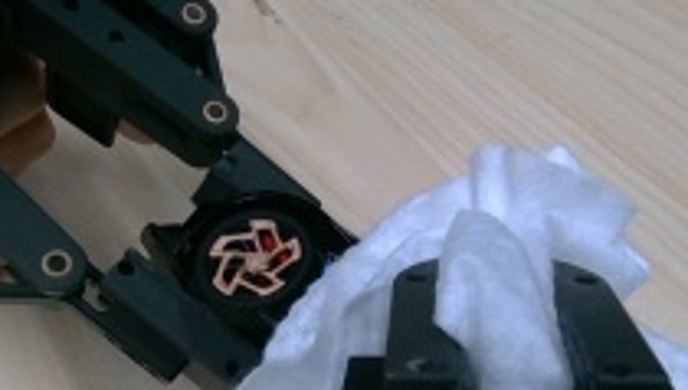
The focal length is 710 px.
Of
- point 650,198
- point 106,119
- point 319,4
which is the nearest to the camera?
point 106,119

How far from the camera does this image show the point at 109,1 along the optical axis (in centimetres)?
16.1

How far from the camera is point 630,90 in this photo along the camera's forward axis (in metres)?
0.27

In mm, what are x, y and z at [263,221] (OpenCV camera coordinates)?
(-15, 5, 140)

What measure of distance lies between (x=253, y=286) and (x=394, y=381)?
0.07 m

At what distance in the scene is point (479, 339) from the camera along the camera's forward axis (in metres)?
0.08

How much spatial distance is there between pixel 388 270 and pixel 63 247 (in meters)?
0.07

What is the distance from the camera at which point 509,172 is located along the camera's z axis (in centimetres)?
11.5

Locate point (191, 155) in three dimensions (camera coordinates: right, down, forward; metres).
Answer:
(-0.031, -0.008, 0.155)

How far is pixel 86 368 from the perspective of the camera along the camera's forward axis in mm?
190

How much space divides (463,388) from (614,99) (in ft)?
0.71

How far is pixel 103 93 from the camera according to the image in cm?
15.7

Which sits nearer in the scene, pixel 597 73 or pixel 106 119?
pixel 106 119

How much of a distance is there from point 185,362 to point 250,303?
0.02 meters

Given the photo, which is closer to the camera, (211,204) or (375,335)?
(375,335)

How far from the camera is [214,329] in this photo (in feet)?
0.44

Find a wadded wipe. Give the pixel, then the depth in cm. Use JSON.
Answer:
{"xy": [499, 316], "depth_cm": 7.9}

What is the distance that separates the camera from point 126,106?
157 millimetres
